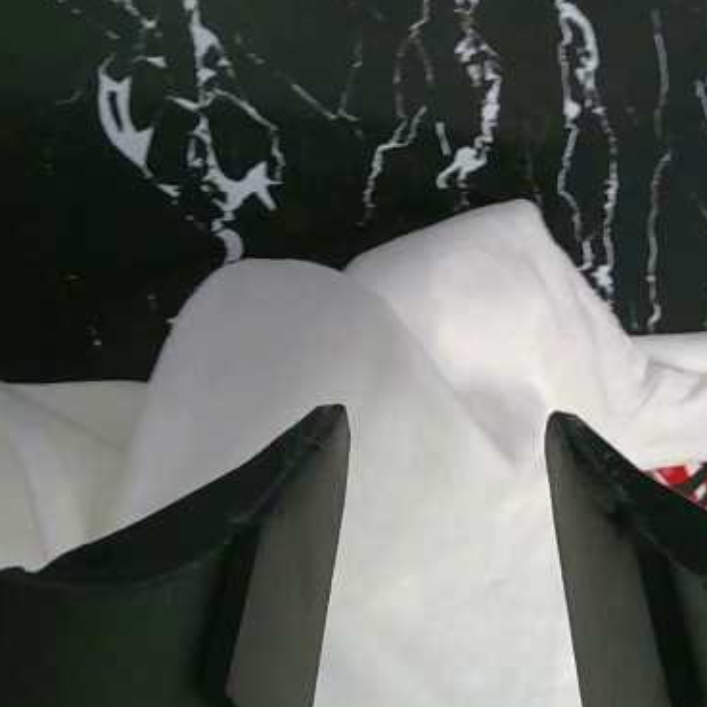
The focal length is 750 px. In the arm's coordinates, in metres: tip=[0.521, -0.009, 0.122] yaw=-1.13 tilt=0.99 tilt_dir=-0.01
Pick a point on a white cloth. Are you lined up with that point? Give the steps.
White cloth: at (464, 330)
Spot straight below the gripper: (326, 406)
Gap right in the picture ≈ 0.054 m
Gap up in the picture ≈ 0.021 m
Picture right, in the arm's axes = (cos(yaw), sin(yaw)) = (cos(-1.13), sin(-1.13)) = (0.427, -0.904)
Picture up, in the arm's axes = (-sin(yaw), cos(yaw)) = (0.904, 0.427)
Move = gap right × picture right + gap up × picture up = 0.054 × (0.427, -0.904) + 0.021 × (0.904, 0.427) = (0.042, -0.040) m
Target = tip + move = (0.521, -0.009) + (0.042, -0.040) = (0.563, -0.049) m
Length of the move = √(0.042² + (-0.040)²) = 0.058 m
Lined up (within 0.02 m)? 0.058 ≥ 0.02, so no
